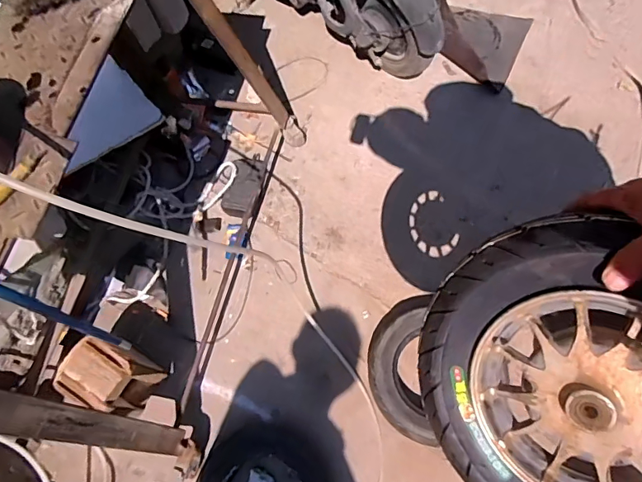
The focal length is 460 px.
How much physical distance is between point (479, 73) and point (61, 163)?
1262 millimetres

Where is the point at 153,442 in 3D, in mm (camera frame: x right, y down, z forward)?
(-354, 425, 979)

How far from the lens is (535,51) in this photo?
4.926 feet

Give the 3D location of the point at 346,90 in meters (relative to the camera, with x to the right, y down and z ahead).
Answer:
(0.084, -0.504, 1.539)

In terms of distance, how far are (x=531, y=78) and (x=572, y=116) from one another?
17.9 cm

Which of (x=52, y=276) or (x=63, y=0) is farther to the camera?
(x=52, y=276)

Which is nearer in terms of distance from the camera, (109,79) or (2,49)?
(2,49)

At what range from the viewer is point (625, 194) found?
0.395m

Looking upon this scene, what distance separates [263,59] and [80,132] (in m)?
0.709

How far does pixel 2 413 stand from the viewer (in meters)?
0.667

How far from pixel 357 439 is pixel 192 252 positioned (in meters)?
0.680

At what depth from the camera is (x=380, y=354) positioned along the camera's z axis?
113.8 cm

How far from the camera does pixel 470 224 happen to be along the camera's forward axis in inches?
51.44

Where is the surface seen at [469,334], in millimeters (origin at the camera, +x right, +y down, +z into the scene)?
(152, 96, 475)

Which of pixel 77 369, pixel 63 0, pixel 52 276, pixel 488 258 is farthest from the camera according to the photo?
pixel 52 276

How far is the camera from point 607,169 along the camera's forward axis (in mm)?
1309

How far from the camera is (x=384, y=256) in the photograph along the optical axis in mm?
1310

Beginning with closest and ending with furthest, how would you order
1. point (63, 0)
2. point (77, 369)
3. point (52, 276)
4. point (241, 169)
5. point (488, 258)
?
point (488, 258) → point (63, 0) → point (77, 369) → point (52, 276) → point (241, 169)

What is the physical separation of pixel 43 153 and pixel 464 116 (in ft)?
3.831

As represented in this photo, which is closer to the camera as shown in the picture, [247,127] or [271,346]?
[271,346]

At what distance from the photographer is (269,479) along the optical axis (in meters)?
1.096

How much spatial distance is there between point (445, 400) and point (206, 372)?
2.840 ft

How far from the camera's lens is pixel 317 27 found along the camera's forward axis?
1.610 m
